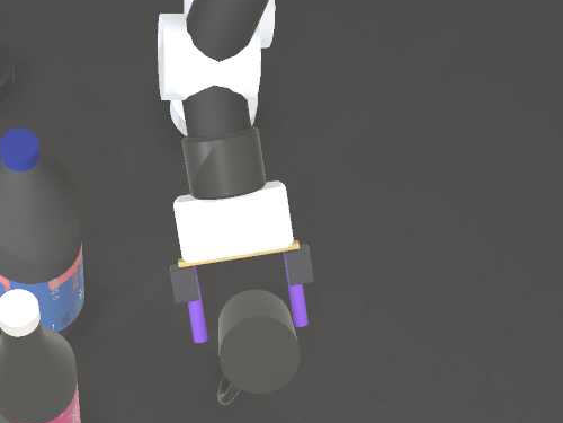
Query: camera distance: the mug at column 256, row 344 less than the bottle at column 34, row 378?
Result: Nope
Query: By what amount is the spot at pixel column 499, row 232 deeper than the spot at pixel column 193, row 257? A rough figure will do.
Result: 0.25 metres
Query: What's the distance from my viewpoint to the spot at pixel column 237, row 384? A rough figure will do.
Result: 0.90 metres
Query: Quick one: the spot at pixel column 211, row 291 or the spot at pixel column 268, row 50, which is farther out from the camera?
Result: The spot at pixel column 268, row 50
